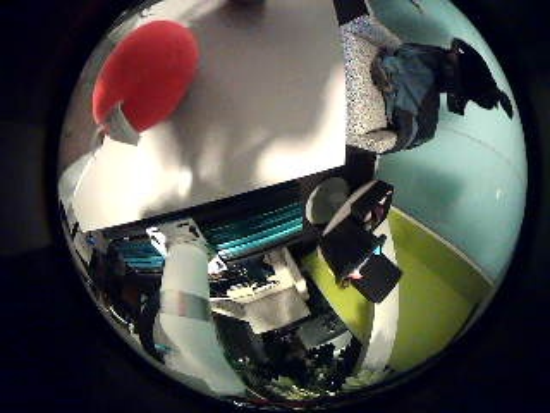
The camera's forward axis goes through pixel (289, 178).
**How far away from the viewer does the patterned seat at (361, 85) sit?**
56.8 centimeters

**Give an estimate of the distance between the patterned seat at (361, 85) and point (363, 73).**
8.3 centimeters

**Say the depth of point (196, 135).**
13.4 centimeters

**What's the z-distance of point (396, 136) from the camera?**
65.3 centimeters

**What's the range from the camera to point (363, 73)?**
54.2 centimeters

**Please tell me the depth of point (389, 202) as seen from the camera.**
89.8 centimeters

